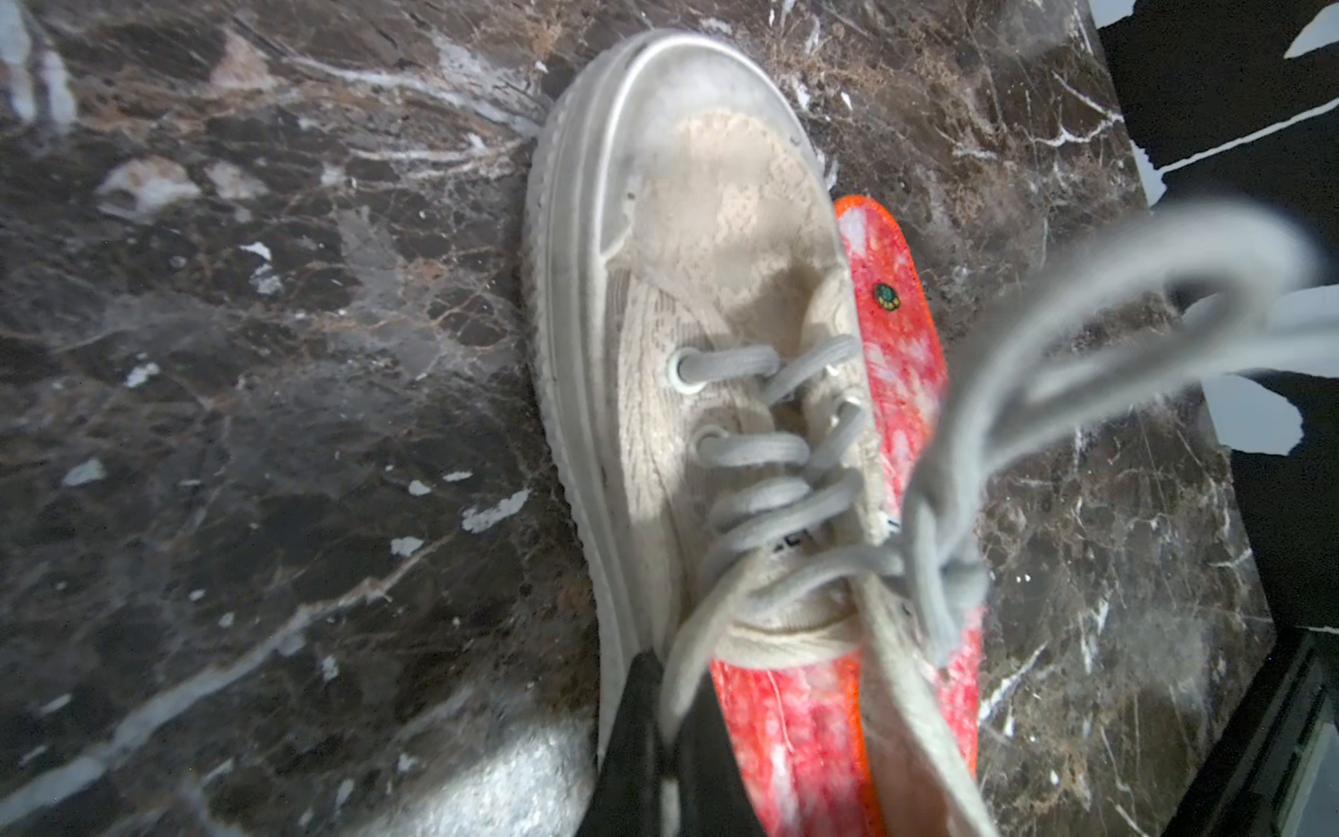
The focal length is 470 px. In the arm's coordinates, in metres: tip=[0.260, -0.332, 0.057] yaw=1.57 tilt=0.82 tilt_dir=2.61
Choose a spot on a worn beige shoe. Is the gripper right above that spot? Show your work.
Worn beige shoe: at (725, 240)
Going straight down, the gripper lands at: (585, 629)
Offset right in the image ≈ 0.020 m
Offset up in the image ≈ 0.095 m
Image right, in the arm's axes = (cos(yaw), sin(yaw)) = (cos(1.57), sin(1.57)) = (0.001, 1.000)
Image up, in the arm's axes = (-sin(yaw), cos(yaw)) = (-1.000, 0.001)
Move = offset right × image right + offset up × image up = 0.020 × (0.001, 1.000) + 0.095 × (-1.000, 0.001) = (-0.095, 0.020) m
New position = tip + move = (0.260, -0.332) + (-0.095, 0.020) = (0.165, -0.312) m
Length of the move = √((-0.095)² + 0.020²) = 0.097 m
Lined up (within 0.02 m)? 0.097 ≥ 0.02, so no
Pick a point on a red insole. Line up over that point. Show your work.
Red insole: at (789, 732)
Going straight down, the gripper lands at: (585, 629)
Offset right in the image ≈ 0.027 m
Offset up in the image ≈ -0.013 m
Image right, in the arm's axes = (cos(yaw), sin(yaw)) = (cos(1.57), sin(1.57)) = (0.001, 1.000)
Image up, in the arm's axes = (-sin(yaw), cos(yaw)) = (-1.000, 0.001)
Move = offset right × image right + offset up × image up = 0.027 × (0.001, 1.000) + (-0.013) × (-1.000, 0.001) = (0.013, 0.027) m
New position = tip + move = (0.260, -0.332) + (0.013, 0.027) = (0.273, -0.305) m
Length of the move = √(0.013² + 0.027²) = 0.030 m
Lined up already (within 0.02 m)? 0.030 ≥ 0.02, so no
